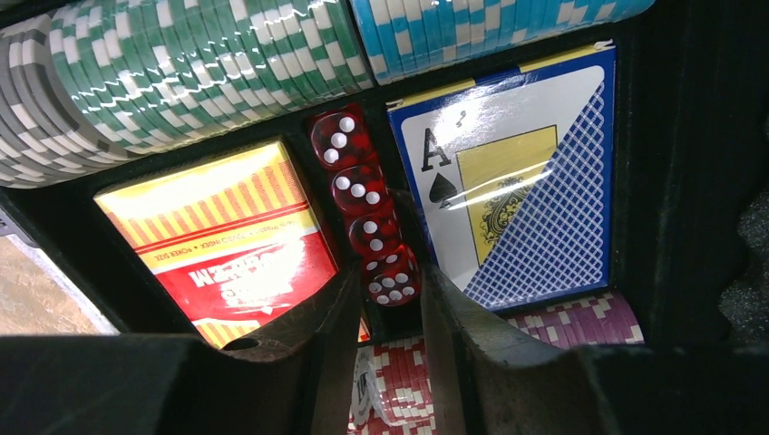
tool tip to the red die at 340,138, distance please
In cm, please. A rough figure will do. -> 6 cm
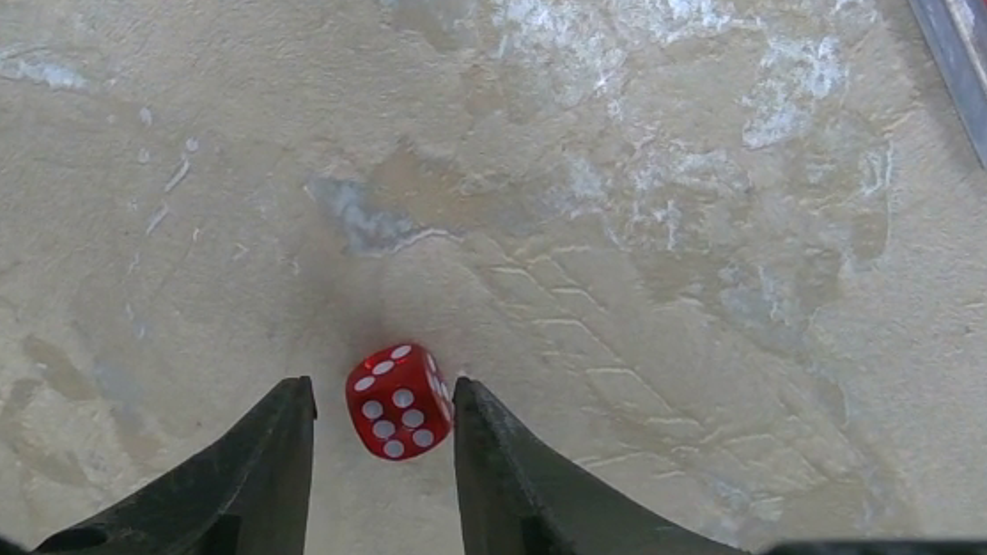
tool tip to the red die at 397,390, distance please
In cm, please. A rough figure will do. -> 1 cm
